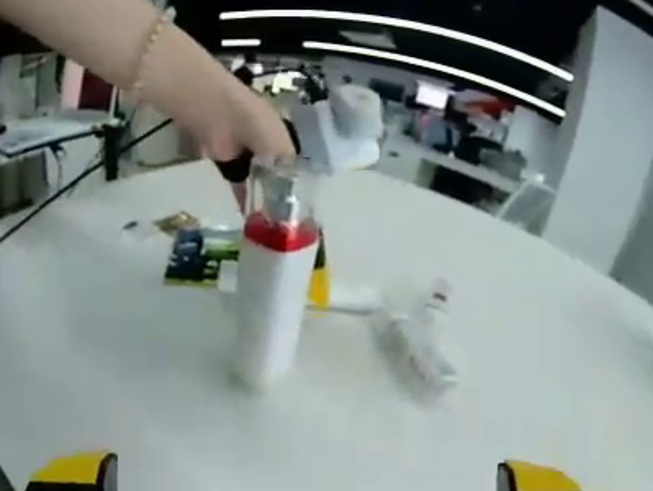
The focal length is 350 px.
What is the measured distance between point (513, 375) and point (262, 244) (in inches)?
11.99

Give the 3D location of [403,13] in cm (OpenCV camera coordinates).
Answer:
(116.6, -339.7, 411.4)

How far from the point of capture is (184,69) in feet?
0.690

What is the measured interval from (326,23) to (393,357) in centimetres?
599.8

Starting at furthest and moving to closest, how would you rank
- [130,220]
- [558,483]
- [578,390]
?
[130,220] > [578,390] > [558,483]

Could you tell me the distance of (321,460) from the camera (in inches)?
7.74

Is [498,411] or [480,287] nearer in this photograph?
[498,411]

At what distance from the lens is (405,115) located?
17.152 ft

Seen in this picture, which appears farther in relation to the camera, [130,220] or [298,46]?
[298,46]

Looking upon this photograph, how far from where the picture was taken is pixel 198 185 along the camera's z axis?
0.687 metres

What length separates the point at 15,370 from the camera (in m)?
0.183

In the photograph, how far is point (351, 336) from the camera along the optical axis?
0.328 metres

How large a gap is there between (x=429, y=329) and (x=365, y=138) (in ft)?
0.649

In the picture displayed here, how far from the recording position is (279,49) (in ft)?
17.111

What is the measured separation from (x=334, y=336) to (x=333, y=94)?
0.718 ft

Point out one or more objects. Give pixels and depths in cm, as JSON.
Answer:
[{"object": "green-and-black packet", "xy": [197, 256], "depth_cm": 40.4}, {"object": "red collar", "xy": [280, 234], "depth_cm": 19.3}]

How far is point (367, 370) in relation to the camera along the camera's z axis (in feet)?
0.945

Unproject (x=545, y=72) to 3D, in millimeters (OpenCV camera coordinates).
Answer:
(3416, -2833, 4111)
